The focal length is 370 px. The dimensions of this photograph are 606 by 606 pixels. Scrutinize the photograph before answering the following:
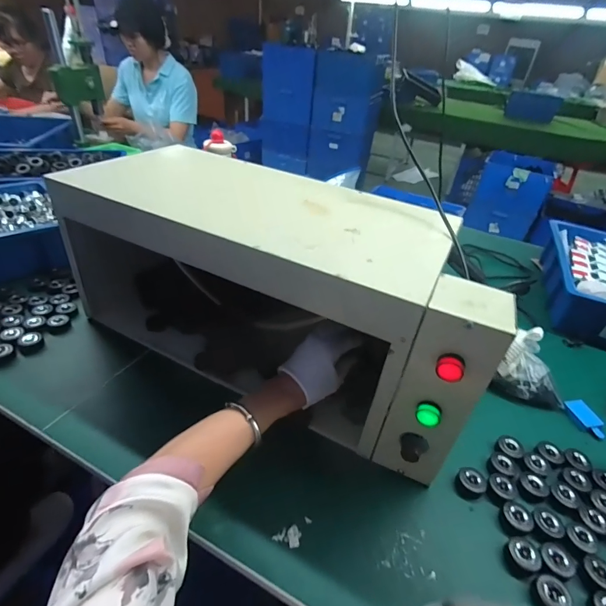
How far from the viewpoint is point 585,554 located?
0.45m

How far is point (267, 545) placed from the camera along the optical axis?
45.8 centimetres

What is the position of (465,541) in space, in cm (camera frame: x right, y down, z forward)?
(20.5, 30.0, 46.9)

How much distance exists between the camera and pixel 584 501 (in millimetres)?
512

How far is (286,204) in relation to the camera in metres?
0.56

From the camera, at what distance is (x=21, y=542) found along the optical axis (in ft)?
2.51

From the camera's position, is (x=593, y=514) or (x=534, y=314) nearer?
(x=593, y=514)

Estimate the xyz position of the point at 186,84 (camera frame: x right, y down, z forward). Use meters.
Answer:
(-0.514, -0.967, 1.646)

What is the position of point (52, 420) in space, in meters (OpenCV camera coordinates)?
(-0.360, 0.169, 0.535)

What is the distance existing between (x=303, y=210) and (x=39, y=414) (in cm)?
48.6

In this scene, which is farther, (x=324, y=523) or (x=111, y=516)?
(x=324, y=523)

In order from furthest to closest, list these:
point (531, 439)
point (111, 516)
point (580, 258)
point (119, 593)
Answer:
point (580, 258)
point (531, 439)
point (111, 516)
point (119, 593)

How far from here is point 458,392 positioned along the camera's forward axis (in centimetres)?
41.7

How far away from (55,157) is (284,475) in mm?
1125

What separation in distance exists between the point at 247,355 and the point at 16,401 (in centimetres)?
34.8

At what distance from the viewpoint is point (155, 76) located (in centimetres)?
163.2

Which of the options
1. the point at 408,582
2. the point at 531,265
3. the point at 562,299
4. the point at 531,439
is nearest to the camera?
the point at 408,582

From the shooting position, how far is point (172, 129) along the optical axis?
168.2cm

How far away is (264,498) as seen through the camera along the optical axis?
19.55 inches

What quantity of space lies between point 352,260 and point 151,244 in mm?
288

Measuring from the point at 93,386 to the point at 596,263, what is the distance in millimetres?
1134

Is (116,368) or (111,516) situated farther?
(116,368)

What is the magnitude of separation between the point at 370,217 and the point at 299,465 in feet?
1.24
